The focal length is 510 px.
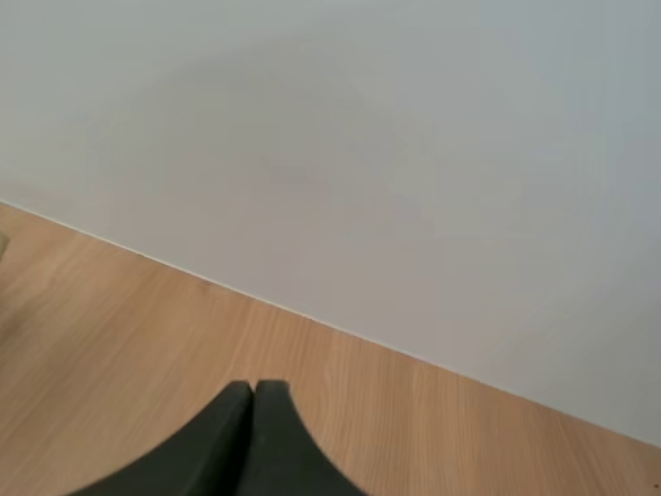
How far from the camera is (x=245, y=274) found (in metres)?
0.482

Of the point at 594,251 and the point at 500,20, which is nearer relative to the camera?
the point at 500,20

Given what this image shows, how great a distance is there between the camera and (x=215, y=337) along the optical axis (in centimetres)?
43.4

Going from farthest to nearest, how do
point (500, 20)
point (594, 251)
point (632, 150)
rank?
point (594, 251)
point (632, 150)
point (500, 20)

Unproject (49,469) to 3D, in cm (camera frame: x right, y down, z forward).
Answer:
(-17.1, 13.4, 29.7)

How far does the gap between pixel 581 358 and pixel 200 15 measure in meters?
0.440

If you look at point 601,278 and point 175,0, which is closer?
point 175,0

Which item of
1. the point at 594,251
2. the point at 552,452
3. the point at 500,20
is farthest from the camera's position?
the point at 552,452

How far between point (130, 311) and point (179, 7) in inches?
9.60

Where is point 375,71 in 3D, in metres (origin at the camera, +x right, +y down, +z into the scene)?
(0.033, -0.129, 0.375)

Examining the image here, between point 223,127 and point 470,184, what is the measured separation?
20.3cm

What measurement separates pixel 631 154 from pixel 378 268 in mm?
213

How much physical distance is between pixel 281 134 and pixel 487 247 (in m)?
0.195

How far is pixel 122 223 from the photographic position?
473mm

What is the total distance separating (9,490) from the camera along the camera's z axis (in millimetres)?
280

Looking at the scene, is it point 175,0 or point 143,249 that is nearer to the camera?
point 175,0

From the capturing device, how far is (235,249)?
18.46 inches

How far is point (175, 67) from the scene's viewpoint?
0.394 metres

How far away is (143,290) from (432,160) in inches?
10.78

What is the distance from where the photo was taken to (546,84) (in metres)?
0.364

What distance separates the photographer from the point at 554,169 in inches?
15.44

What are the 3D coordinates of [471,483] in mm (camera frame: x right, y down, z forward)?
(111, 186, 398)

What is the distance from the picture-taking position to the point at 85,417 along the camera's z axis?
333 mm
